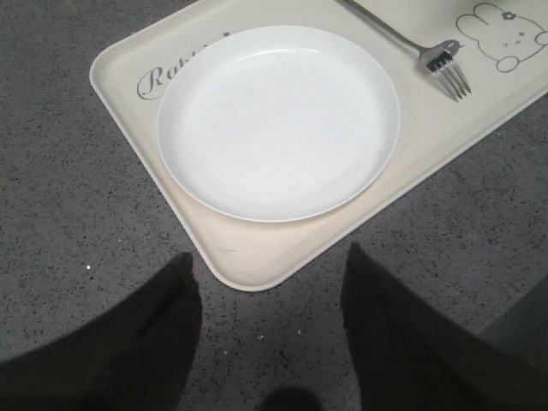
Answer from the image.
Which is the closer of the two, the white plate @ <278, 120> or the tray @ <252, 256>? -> tray
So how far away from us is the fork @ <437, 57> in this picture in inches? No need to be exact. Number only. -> 13
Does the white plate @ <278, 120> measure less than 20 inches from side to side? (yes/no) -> Yes
